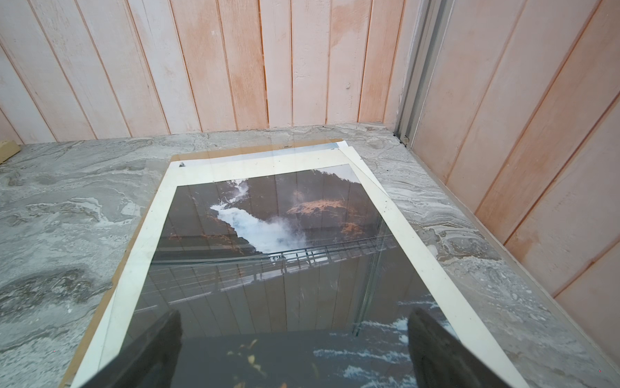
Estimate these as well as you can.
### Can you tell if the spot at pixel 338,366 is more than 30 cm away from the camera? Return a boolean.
false

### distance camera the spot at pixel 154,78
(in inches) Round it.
16 in

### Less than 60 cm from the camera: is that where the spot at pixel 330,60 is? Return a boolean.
true

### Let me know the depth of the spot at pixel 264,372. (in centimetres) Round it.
17 cm

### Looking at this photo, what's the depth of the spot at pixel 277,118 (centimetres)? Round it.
47 cm

